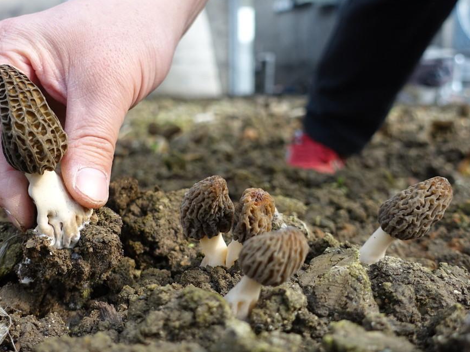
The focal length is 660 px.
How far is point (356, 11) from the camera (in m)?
1.117
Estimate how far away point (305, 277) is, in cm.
63.4
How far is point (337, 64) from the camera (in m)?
1.175
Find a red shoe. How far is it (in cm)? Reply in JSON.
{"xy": [313, 155], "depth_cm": 123.3}
